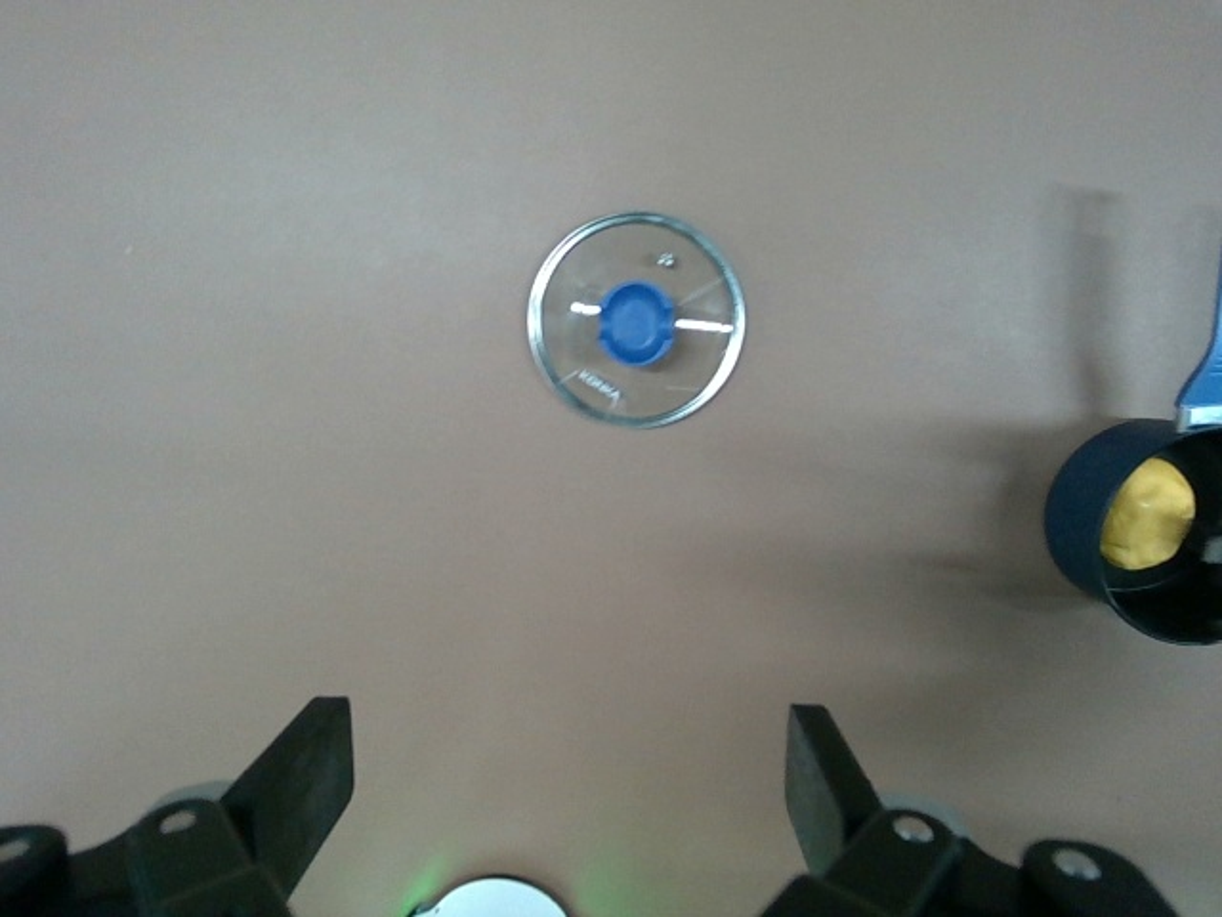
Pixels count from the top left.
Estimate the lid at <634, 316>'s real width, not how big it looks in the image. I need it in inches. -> 6.8 inches.
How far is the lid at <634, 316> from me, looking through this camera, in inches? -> 21.5 inches.
